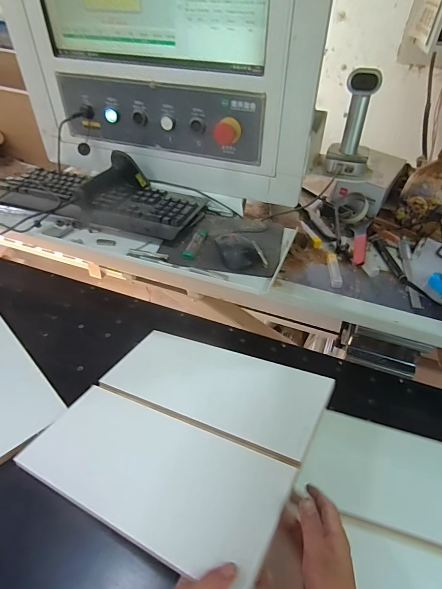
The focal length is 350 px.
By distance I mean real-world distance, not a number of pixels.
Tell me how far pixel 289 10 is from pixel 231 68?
0.13m

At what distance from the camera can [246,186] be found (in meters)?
0.74

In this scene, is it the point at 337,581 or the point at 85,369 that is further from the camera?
the point at 85,369

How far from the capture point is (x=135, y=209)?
717 millimetres

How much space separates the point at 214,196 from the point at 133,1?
35.1cm

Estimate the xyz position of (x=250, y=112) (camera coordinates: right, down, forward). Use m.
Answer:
(0.055, -0.330, 0.654)

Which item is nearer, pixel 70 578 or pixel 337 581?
pixel 337 581

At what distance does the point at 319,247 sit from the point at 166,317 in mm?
395

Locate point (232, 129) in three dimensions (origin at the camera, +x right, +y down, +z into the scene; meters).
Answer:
(0.023, -0.309, 0.675)

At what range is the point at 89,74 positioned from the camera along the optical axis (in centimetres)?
73.6

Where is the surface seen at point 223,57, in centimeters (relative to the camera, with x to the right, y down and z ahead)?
(0.5, -41.1, 62.9)

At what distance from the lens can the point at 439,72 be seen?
2.00 metres

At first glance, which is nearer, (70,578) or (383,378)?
(70,578)

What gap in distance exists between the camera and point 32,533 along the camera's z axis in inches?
19.93

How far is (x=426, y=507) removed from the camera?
52.7 centimetres

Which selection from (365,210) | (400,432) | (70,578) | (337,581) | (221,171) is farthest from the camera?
(365,210)

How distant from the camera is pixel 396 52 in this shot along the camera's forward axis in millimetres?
2042

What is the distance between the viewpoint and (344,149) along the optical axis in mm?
702

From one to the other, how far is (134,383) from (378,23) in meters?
2.40

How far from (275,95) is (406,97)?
2.00 metres

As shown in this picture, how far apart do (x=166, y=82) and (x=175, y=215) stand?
0.820ft

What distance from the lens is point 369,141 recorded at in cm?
235.5

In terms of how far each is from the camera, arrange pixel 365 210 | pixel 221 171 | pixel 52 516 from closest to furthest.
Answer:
1. pixel 52 516
2. pixel 221 171
3. pixel 365 210
